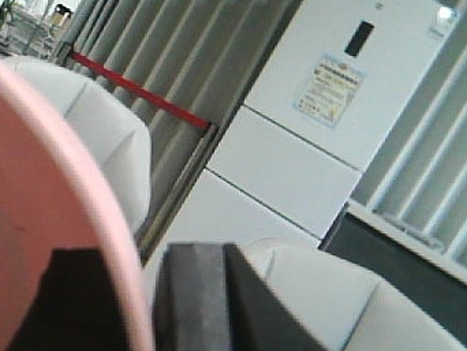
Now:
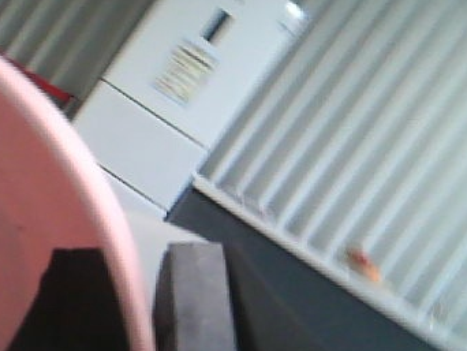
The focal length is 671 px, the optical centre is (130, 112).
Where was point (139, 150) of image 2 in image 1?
[286, 175]
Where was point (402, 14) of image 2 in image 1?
out of view
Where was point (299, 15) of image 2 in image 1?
[449, 16]
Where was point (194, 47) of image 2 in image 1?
[336, 62]
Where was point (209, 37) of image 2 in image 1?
[354, 52]
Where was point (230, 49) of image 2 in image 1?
[376, 62]
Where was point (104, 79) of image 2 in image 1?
[245, 105]
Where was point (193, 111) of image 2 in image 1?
[341, 131]
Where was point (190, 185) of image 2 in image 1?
[343, 210]
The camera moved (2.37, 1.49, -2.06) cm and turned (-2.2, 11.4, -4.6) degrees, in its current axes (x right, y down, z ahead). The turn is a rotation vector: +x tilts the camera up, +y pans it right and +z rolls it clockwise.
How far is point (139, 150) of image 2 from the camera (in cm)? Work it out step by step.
Same point in image 1: (286, 175)
Lens distortion: small
With the camera's turn undone = (286, 175) rotated by (2.2, -11.4, 4.6) degrees = (145, 154)
Parallax in x = 145 − 139 = 6 px, too small to triangulate
Depth by eye ≈ 291.9 cm
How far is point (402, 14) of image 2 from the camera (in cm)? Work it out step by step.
Same point in image 1: out of view, so can't triangulate
Depth by eye ≈ 357.8 cm
